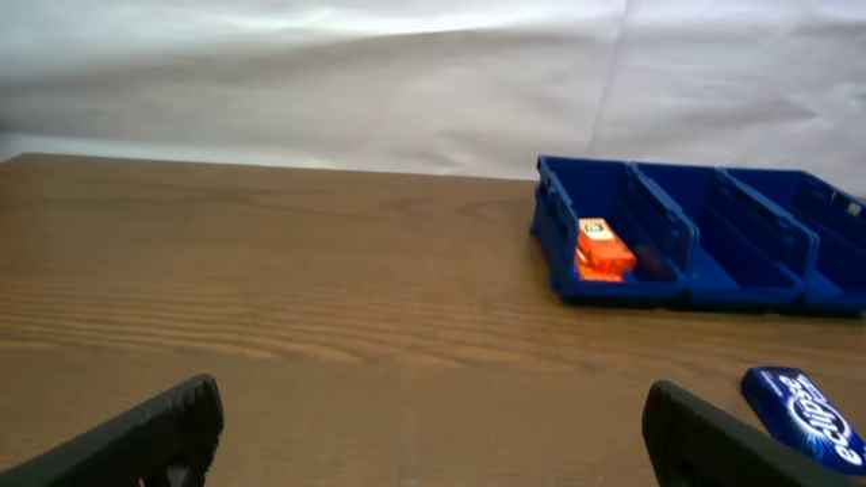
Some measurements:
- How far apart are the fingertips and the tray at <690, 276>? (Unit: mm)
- Roughly 342 millimetres.
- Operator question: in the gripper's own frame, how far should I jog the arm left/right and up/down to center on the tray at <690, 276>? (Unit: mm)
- 204 millimetres right; 109 millimetres down.
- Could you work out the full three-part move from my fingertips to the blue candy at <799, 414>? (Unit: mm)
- 226 millimetres right; 142 millimetres down; 140 millimetres forward.
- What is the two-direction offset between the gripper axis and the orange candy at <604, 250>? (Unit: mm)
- 141 millimetres right; 104 millimetres down.
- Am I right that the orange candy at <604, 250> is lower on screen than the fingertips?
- No.
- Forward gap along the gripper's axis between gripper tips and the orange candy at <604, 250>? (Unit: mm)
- Roughly 283 millimetres.
